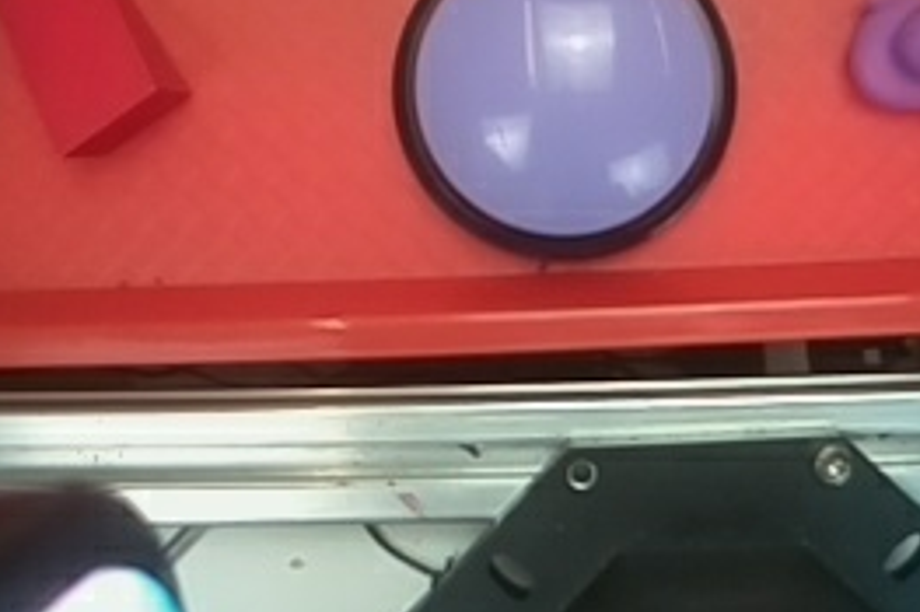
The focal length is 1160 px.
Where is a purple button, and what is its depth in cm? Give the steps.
Position in the image: (568, 75)
Endpoints: (400, 90), (729, 90)
Apparent span = 729 - 400 = 329 px
Actual span ≈ 7.6 cm
Distance from the camera = focal length · actual span / apparent span = 1160 · 7.6 / 329 = 26.8 cm
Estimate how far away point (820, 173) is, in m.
0.293
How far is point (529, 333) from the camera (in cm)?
28.2
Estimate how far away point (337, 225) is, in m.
0.290
